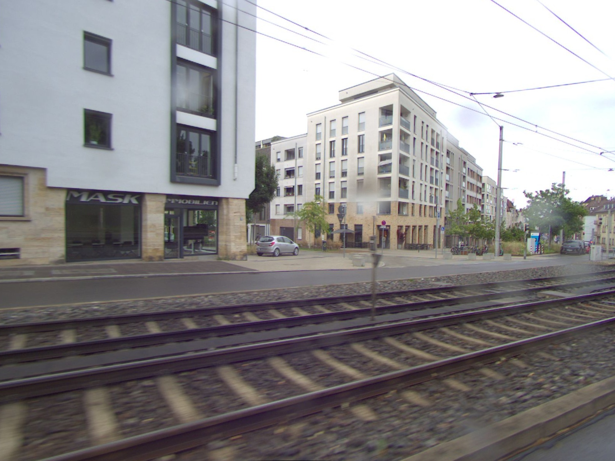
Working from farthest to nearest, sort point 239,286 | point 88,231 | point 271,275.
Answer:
point 88,231 → point 271,275 → point 239,286

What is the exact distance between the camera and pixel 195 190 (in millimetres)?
19291

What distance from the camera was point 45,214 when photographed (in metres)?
14.8

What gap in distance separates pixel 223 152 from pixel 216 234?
4.33 m

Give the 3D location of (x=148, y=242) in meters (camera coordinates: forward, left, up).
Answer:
(17.84, 7.60, -0.55)

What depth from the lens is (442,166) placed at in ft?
221

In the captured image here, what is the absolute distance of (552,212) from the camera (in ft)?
159

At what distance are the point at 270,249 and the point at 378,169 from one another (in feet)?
86.2

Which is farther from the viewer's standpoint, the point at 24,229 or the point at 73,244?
the point at 73,244

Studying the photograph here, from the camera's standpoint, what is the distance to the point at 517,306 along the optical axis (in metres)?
8.04

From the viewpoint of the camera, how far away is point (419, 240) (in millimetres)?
52380

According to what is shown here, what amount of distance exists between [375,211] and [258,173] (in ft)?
74.5

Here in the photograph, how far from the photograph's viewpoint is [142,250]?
17.8 meters

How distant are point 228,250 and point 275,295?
38.3 ft

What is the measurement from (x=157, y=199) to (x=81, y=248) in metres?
4.10

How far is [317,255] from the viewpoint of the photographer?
83.0 feet

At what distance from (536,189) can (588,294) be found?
4890cm

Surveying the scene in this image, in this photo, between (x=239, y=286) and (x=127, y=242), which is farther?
(x=127, y=242)

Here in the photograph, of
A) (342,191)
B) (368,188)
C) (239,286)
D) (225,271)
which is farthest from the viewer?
(342,191)

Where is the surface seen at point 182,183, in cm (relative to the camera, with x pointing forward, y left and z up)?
(1876, 630, 226)

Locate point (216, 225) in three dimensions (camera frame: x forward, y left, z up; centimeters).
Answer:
(2089, 506, 26)

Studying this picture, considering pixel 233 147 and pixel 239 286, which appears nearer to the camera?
pixel 239 286

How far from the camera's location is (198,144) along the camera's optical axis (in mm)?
19522
